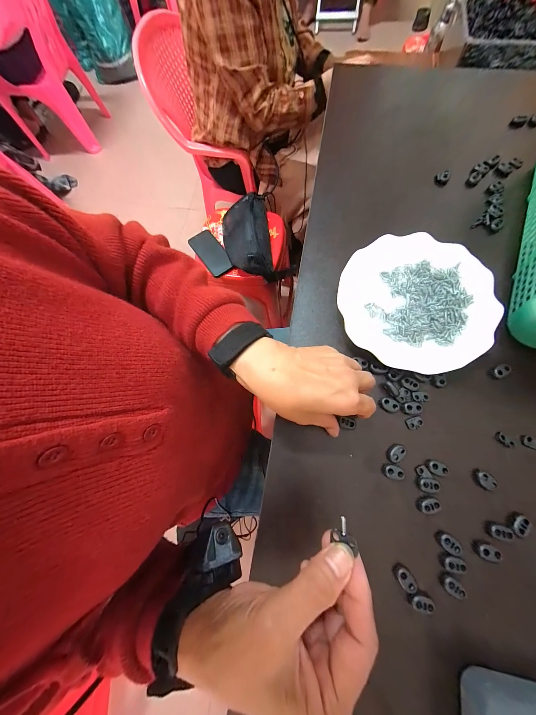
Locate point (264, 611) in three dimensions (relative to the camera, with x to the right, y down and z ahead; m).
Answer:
(-0.002, 0.148, 0.140)

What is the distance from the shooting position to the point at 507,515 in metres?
0.245

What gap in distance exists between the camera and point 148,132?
4.508 feet

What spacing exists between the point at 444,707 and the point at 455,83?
33.29 inches

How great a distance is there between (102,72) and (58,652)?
2.736 meters

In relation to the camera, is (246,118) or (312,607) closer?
(312,607)

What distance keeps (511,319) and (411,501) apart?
24.0 cm

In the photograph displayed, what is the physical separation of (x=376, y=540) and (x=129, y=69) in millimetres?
2562

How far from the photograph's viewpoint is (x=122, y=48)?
147.9 centimetres

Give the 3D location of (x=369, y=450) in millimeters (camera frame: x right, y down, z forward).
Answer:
(116, 106, 275)

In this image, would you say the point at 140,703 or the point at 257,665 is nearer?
the point at 257,665

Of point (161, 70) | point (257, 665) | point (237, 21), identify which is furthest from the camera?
point (161, 70)

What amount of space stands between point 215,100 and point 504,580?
111.5 cm

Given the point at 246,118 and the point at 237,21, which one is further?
the point at 246,118

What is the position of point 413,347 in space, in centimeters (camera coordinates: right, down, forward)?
(17.5, -1.3, 29.0)

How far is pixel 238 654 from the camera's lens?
136 mm

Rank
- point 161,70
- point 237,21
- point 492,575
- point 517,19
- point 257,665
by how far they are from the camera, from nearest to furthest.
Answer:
point 257,665
point 492,575
point 237,21
point 517,19
point 161,70

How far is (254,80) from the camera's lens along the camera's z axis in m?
0.593

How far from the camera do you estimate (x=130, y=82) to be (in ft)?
5.111

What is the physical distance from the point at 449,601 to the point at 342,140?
2.749 ft

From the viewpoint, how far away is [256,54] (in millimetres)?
579

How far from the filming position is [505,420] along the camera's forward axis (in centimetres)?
27.3

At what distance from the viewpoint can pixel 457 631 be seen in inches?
8.74
